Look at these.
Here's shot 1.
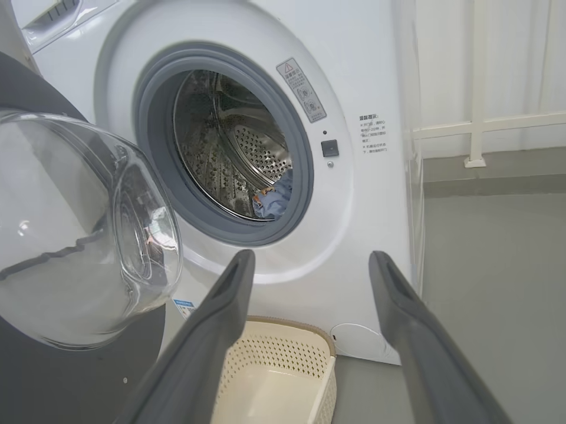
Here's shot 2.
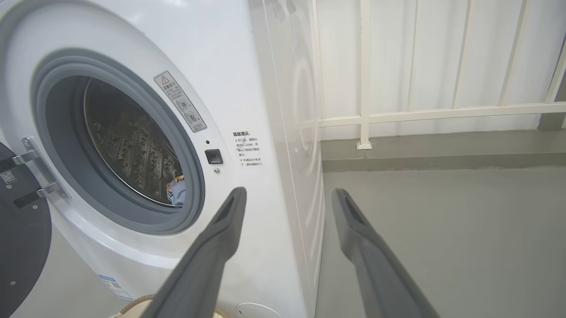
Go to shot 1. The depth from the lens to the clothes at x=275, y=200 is 59.1 cm.
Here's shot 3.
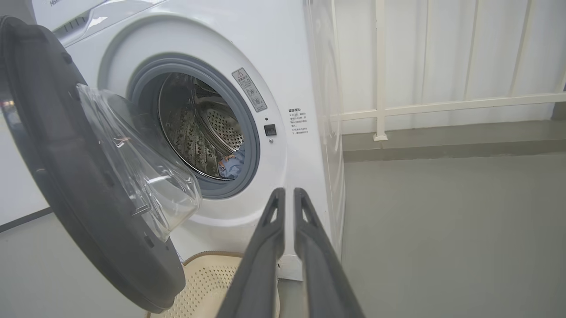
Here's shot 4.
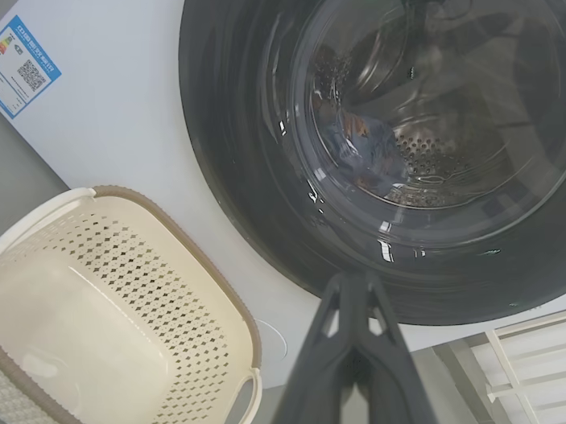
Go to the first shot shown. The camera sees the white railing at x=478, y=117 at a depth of 106.9 cm.
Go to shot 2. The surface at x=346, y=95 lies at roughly 111.5 cm from the camera.
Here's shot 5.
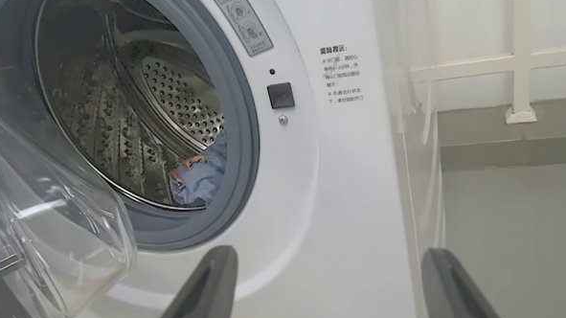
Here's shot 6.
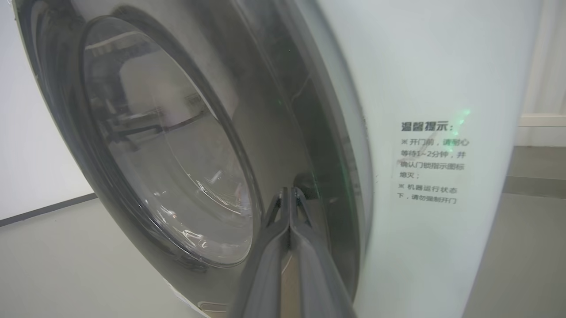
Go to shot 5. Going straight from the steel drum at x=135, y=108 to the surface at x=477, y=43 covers 88.5 cm.
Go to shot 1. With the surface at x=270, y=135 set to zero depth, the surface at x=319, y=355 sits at -26.5 cm.
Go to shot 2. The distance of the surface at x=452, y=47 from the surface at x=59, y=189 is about 139.7 cm.
